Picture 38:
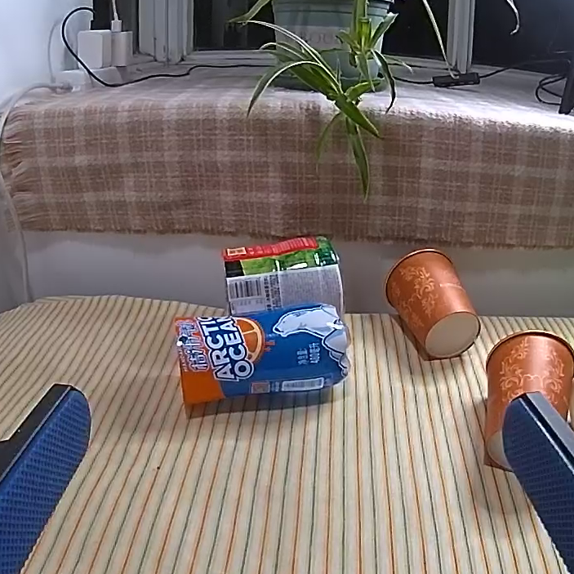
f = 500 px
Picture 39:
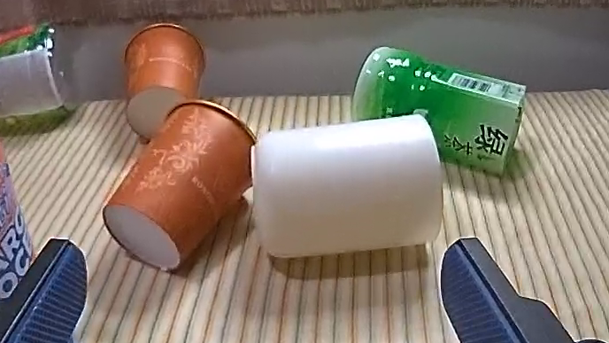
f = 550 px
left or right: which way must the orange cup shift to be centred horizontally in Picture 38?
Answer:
left
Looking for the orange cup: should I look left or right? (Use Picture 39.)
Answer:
left
